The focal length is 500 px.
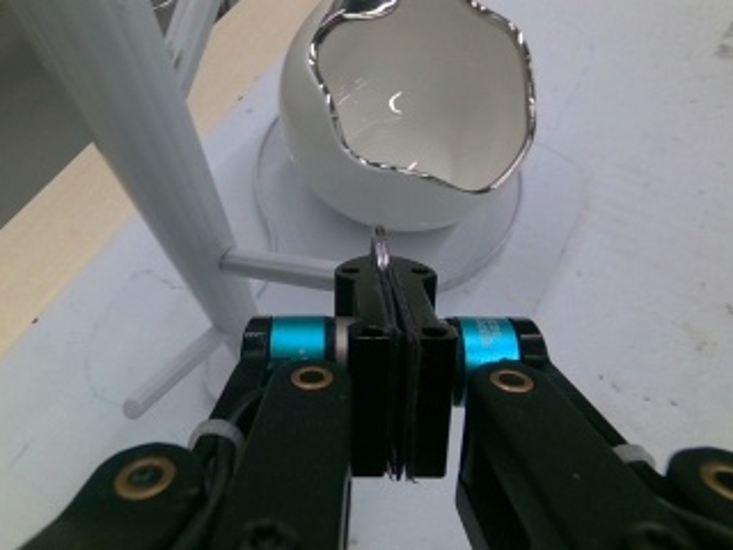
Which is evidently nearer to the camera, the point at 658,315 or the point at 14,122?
the point at 658,315

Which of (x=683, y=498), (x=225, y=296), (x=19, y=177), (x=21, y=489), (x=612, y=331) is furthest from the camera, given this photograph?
(x=19, y=177)

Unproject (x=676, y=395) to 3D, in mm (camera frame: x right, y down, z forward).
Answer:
(169, 66, 282)

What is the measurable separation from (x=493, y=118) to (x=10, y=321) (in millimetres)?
314

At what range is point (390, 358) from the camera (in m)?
0.084

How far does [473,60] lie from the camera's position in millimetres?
283

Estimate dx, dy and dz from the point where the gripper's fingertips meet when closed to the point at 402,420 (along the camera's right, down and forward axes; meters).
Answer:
(0.004, 0.018, -0.027)

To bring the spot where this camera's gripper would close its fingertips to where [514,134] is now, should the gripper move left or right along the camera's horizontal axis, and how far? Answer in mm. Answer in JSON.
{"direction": "right", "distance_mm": 77}

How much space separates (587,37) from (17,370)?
459 millimetres

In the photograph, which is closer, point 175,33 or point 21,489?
point 175,33

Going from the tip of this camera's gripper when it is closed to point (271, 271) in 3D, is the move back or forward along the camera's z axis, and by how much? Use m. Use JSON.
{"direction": "forward", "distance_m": 0.020}

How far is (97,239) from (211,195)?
0.238 meters

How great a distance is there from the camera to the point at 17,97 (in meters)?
1.131

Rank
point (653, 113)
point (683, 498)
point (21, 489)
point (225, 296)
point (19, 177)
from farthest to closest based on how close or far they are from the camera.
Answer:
1. point (19, 177)
2. point (653, 113)
3. point (21, 489)
4. point (225, 296)
5. point (683, 498)

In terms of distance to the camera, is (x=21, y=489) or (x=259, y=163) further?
(x=259, y=163)

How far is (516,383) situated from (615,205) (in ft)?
0.985

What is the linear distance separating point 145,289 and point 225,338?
112 millimetres

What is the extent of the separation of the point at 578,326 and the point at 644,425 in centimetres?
6.0

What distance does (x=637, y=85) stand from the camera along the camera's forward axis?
0.383 m

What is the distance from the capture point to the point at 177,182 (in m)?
0.108

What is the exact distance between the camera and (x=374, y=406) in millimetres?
85

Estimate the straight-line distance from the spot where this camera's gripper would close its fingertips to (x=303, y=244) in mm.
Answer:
180

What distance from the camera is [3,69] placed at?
1.164 metres

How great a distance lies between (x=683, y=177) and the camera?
34.8 centimetres

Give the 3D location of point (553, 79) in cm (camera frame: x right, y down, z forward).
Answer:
(13.8, -14.6, 38.0)

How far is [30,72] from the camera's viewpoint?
116.7cm

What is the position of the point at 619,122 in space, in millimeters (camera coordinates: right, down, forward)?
(180, -109, 366)
